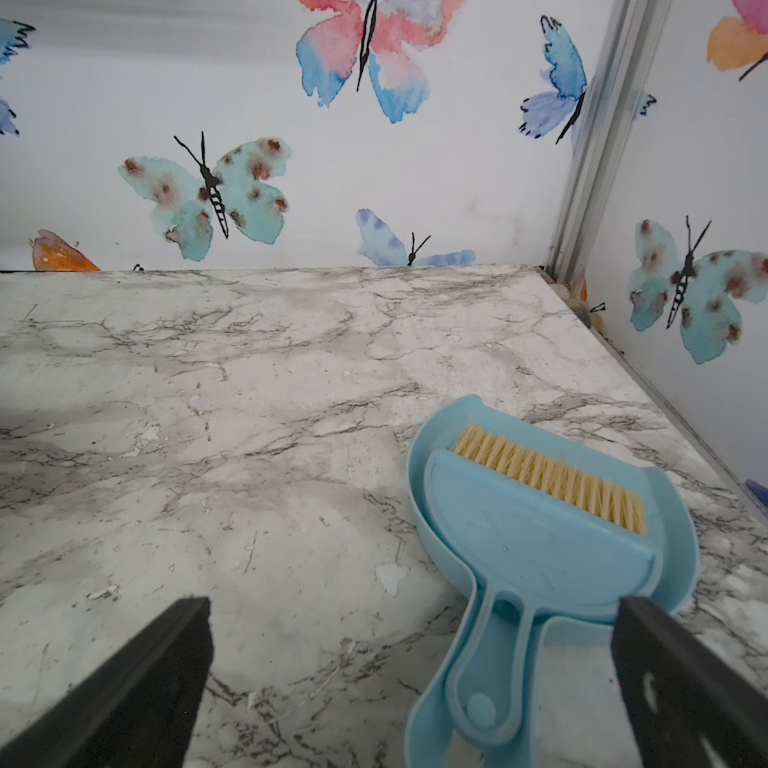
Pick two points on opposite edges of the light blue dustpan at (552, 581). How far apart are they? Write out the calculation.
Real size ≈ 10.6 cm
Opposite edges: (450, 581), (694, 583)
Size in pixels = sqrt((694 - 450)^2 + (583 - 581)^2) = 244 px
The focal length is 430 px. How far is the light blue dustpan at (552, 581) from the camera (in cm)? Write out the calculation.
Distance = focal length * real size / size in pixels = 430 * 10.6 / 244 = 18.7 cm
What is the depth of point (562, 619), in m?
0.164
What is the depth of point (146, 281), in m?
0.381
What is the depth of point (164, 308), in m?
0.353
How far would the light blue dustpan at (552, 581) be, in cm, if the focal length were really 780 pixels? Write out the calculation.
Distance = focal length * real size / size in pixels = 780 * 10.6 / 244 = 33.9 cm
